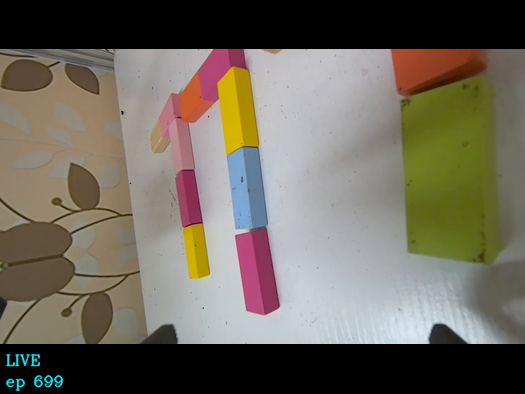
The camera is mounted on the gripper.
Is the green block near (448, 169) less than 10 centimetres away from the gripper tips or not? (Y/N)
Y.
